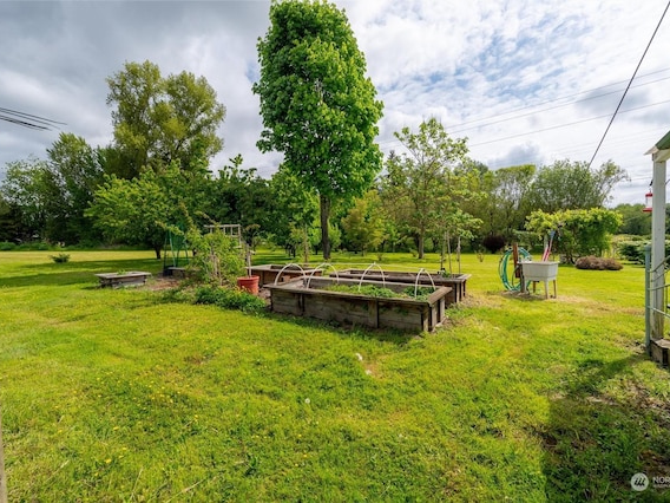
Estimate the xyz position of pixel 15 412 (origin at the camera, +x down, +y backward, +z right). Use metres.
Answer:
(1.54, -3.11, -3.05)

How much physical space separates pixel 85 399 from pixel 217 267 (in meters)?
5.34

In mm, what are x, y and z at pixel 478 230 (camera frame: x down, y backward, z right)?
(-1852, -28516, 12961)

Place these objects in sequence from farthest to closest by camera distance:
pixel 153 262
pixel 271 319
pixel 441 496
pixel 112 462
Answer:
pixel 153 262 > pixel 271 319 > pixel 112 462 > pixel 441 496

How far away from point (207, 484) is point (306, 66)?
1401 centimetres

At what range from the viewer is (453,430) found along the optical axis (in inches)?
108

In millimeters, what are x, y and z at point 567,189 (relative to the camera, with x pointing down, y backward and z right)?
(-5557, -28265, 20977)

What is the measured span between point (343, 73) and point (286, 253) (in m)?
14.4

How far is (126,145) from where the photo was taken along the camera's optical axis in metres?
21.6

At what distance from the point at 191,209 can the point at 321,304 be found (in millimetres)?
9434

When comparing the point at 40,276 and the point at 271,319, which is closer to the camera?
the point at 271,319

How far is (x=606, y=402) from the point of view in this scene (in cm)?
314

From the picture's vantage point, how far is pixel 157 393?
3.44 metres

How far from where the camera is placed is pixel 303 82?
1352 centimetres

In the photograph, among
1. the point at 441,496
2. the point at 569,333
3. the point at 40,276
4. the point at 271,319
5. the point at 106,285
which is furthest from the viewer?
the point at 40,276

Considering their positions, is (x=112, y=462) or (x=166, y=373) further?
(x=166, y=373)

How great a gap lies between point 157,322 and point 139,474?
4269 millimetres

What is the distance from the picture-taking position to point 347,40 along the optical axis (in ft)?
46.0

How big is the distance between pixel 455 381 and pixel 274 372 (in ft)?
7.05

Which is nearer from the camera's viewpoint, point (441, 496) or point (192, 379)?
point (441, 496)

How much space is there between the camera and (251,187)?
44.7ft

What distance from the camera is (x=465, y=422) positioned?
288cm

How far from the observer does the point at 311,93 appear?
42.3 ft
